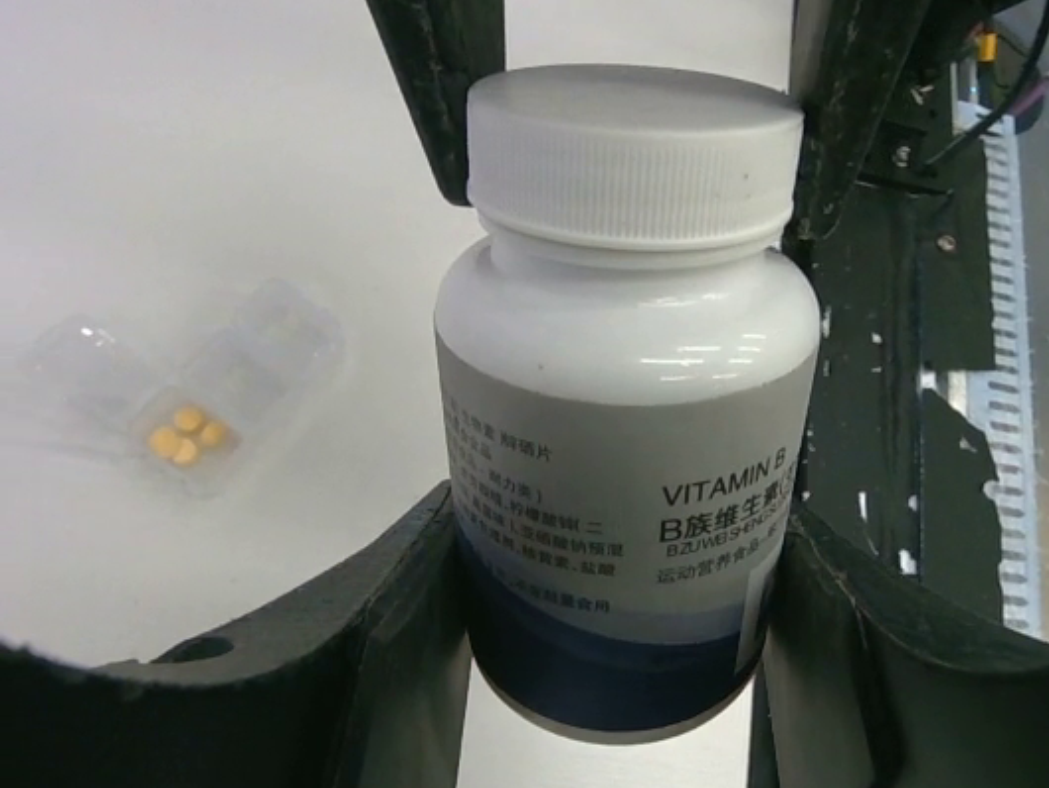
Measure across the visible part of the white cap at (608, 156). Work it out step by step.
True size ≈ 3.6 cm
Endpoints: (470, 148), (794, 168)
Size in the image = √((794 - 470)² + (168 - 148)²) = 325 px
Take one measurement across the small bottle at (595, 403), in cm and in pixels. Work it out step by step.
True size ≈ 4.6 cm
Endpoints: (444, 403), (806, 403)
Size in the image = 806 - 444 = 362 px
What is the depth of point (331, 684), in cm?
7.2
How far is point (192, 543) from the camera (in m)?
0.303
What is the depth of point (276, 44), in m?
0.371
